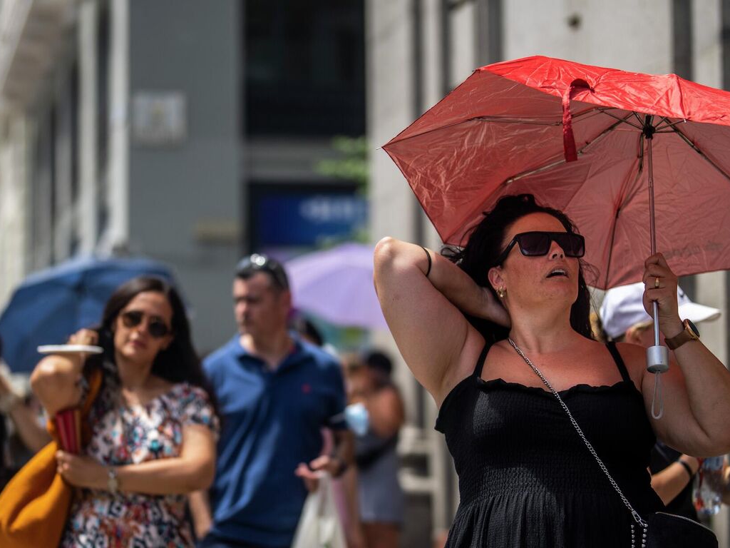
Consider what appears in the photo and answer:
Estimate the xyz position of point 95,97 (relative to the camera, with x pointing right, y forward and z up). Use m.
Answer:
(-4.12, 47.88, 2.69)

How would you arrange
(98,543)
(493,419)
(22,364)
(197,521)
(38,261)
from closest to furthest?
(493,419) < (98,543) < (197,521) < (22,364) < (38,261)

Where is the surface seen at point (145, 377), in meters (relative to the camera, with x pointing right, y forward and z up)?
(-0.79, 11.22, -0.37)

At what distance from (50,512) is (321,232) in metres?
34.9

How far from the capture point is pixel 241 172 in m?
44.1

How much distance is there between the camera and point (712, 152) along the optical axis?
829 cm

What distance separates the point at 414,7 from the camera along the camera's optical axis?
2326 cm

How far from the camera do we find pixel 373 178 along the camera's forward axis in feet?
81.6

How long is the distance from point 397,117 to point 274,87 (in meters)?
22.0

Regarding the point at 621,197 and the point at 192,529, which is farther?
the point at 192,529

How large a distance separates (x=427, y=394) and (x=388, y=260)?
14.4 metres

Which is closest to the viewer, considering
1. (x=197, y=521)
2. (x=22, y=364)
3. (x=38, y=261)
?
(x=197, y=521)

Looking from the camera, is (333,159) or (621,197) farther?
(333,159)

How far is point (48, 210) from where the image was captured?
5993cm

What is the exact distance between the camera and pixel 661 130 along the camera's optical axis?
27.5 feet

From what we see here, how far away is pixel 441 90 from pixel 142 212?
2086cm

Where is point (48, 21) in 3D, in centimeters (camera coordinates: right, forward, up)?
(-531, 5264, 423)

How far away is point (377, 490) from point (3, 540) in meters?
9.78

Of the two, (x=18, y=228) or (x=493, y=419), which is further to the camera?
(x=18, y=228)

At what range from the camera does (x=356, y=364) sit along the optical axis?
2228 centimetres

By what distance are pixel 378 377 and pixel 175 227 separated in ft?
71.3

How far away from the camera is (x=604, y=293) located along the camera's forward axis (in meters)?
11.6

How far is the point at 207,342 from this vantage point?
42082 millimetres
